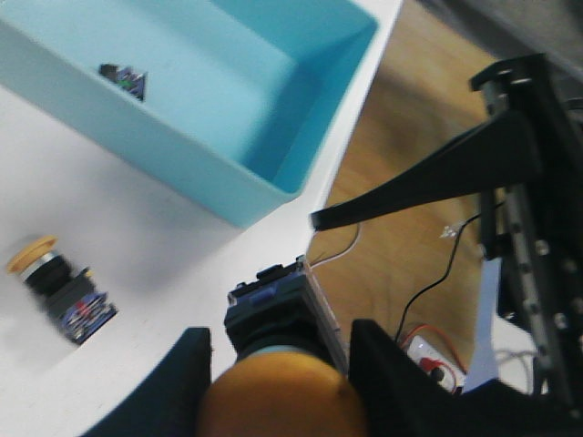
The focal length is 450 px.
1. depth from camera for the yellow-capped button at x=278, y=382
(in inches) Number only.
3.5
2. Which has the larger depth value, point x=523, y=418 or point x=236, y=423?
point x=523, y=418
3. Nearer to camera: point x=64, y=231, or point x=253, y=112?
point x=64, y=231
4. Find the distance between point x=407, y=419 and the camera. (in inches) Number only.
2.8
5. Depth estimate for point x=455, y=419, please. (in inches) Number only.
2.7
6. Please estimate how far point x=111, y=350 lies from point x=455, y=419. (in inches) Number only.
12.6
7. Is point x=111, y=350 more distant from the camera than 10 in?
yep
8. Find the distance between point x=407, y=419 and the yellow-capped button at x=278, y=382. (in inches) Number only.
1.0
